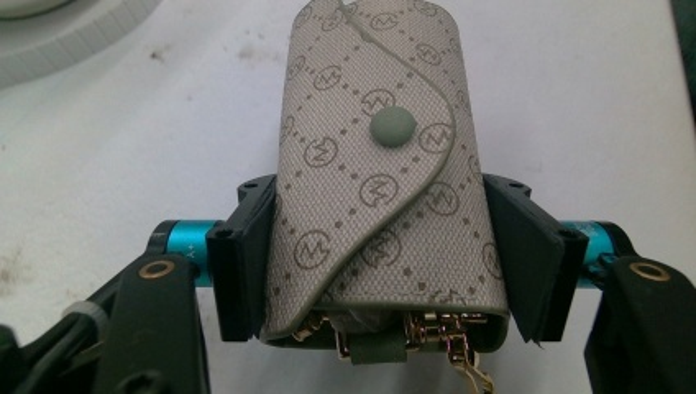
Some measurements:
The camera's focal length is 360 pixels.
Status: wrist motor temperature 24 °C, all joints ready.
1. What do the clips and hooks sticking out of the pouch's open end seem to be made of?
They seem to be made of shiny gold-coloured metal.
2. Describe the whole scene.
A black gripper with blue cylindrical parts at its joints holds a small beige patterned pouch between its two jaws. The pouch has a curved flap with a green snap button, and gold-coloured metal hardware shows at its open end. Beneath it is a white surface with a few dark smudges, and part of a round white object shows in the top left corner.
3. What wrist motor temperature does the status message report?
24 °C
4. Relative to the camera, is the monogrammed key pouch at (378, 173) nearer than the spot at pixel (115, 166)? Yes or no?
yes
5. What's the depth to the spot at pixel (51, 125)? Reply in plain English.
I'd say 17.4 cm.
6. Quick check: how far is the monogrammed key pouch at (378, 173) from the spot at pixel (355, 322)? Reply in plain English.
Somewhere around 3.3 cm.
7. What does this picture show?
It shows a small patterned pouch with a snap flap gripped between two black jaws above a white surface.
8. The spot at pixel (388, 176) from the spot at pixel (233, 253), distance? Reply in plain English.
About 3.6 cm.
